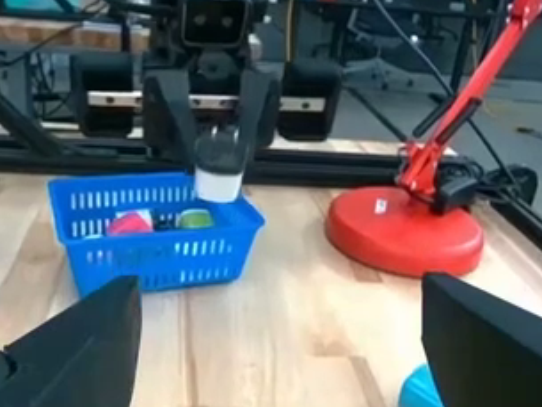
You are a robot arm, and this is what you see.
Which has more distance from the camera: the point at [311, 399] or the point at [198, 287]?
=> The point at [198, 287]
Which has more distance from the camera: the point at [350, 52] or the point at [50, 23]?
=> The point at [350, 52]
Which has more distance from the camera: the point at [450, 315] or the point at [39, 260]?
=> The point at [39, 260]
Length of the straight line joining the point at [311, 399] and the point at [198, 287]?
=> About 141 mm
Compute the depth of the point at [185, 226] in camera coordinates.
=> About 493 mm
